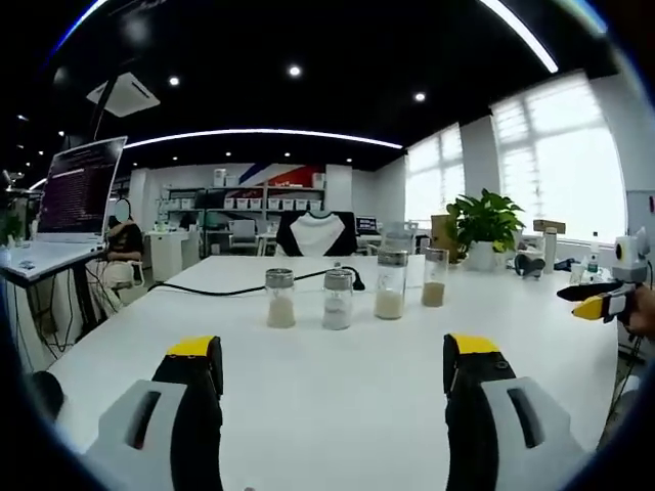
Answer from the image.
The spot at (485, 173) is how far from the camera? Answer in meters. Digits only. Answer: 2.174
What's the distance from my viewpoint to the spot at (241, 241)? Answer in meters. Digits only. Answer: 4.171
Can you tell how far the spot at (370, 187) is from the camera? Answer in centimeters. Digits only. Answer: 548.4
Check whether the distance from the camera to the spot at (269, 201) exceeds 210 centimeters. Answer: Yes
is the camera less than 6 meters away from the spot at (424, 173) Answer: Yes
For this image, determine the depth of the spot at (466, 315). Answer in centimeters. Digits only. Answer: 35.6
